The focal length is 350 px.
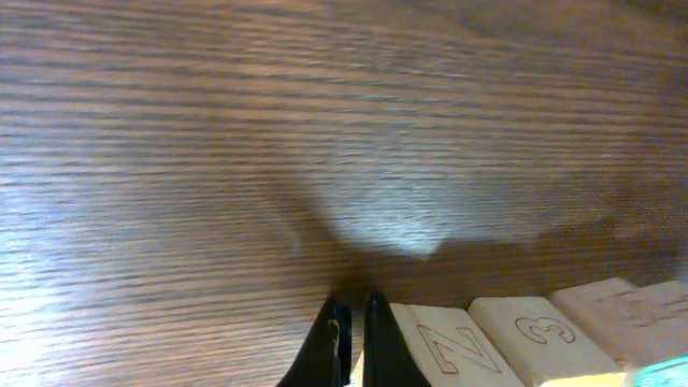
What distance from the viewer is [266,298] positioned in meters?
0.089

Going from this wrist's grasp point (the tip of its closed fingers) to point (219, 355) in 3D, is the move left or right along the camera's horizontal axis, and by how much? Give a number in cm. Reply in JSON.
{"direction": "left", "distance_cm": 3.3}

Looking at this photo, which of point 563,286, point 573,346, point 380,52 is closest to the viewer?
point 380,52

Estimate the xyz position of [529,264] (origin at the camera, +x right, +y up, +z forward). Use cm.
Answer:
(5.8, -2.2, 11.0)

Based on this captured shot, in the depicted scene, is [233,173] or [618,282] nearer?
[233,173]

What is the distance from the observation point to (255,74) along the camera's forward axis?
6.7cm

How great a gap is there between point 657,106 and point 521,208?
4.6 cm

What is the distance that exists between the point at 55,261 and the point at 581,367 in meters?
0.126

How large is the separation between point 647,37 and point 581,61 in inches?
0.75

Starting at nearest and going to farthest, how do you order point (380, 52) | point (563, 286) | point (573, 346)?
point (380, 52), point (573, 346), point (563, 286)

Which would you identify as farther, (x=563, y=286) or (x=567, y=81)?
(x=563, y=286)

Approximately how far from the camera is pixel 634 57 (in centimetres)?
8.7

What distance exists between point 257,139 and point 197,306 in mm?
45

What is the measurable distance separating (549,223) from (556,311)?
0.096ft

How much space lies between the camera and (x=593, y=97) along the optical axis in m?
0.089

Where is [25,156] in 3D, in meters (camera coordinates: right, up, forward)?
(-0.058, 0.007, 0.063)

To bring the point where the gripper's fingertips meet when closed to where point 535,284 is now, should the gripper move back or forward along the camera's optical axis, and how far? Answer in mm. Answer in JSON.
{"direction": "forward", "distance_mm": 19}

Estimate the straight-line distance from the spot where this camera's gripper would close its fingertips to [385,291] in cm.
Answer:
1.4

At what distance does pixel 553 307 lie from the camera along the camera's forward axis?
111 millimetres

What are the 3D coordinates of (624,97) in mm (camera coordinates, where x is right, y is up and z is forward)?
(74, 26, 91)

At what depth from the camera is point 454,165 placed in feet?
0.285

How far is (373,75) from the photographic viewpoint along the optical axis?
0.238 feet

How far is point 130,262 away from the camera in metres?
0.076

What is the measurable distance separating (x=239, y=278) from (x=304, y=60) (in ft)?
0.173

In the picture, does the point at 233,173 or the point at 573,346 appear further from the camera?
the point at 573,346

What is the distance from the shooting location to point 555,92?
86 millimetres

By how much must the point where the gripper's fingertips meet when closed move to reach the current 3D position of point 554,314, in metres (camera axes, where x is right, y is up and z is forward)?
(0.066, -0.004, 0.012)
